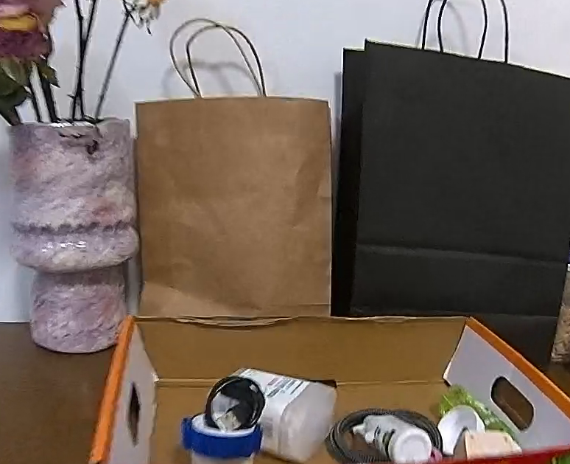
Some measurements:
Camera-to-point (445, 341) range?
20.7 inches.
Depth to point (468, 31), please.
24.7 inches.
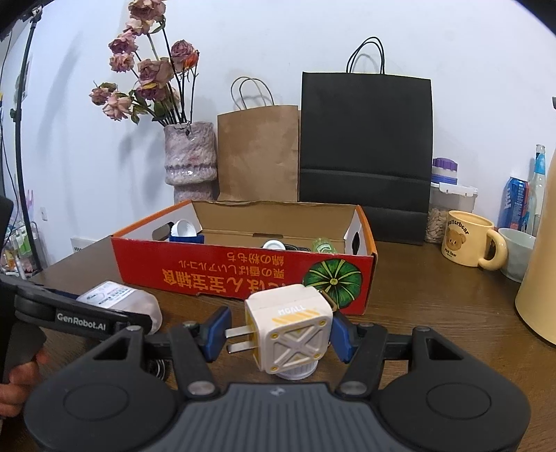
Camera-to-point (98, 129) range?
29.0 inches.
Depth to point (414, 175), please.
16.3 inches.
